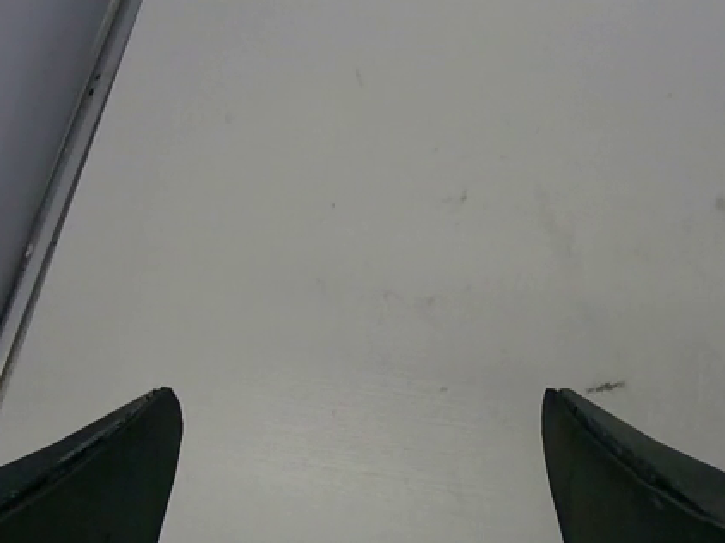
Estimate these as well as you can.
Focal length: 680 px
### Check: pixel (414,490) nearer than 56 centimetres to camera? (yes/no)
yes

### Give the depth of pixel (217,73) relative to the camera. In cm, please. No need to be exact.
56

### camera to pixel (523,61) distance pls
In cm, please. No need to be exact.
55

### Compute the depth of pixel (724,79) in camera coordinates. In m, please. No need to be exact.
0.54

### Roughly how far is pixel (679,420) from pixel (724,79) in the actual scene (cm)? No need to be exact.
28

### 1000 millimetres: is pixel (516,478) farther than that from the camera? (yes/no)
no

